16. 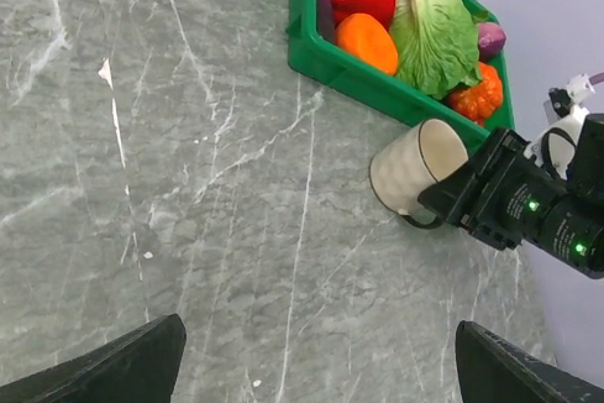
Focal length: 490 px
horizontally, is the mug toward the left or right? Right.
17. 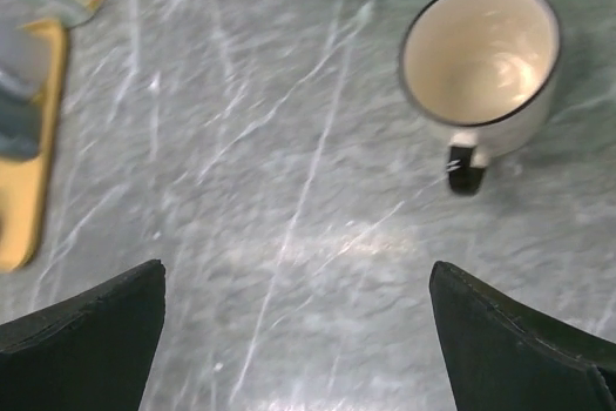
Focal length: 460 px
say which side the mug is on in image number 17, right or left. Right.
